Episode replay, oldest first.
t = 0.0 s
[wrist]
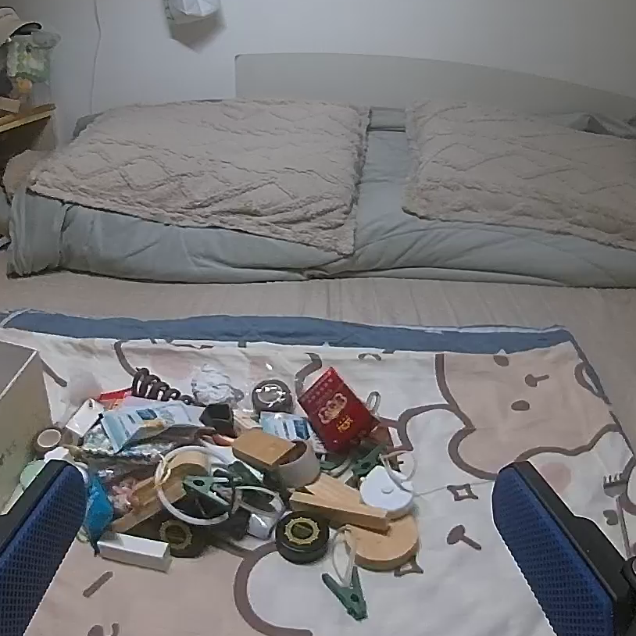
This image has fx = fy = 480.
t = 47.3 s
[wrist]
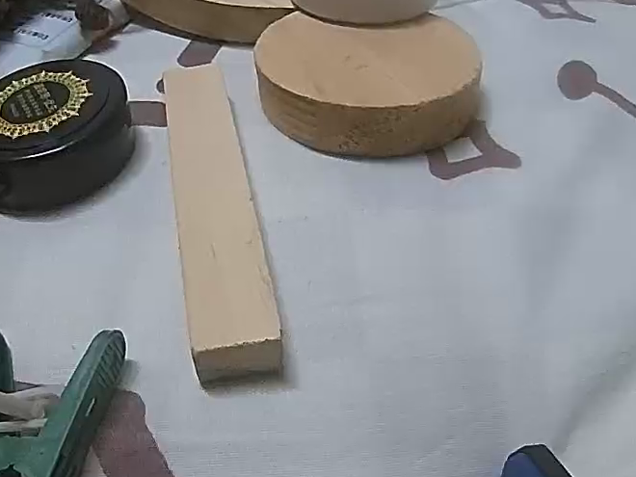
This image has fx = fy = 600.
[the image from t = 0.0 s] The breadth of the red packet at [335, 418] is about 5.8 centimeters.
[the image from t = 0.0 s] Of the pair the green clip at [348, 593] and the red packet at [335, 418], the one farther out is the red packet.
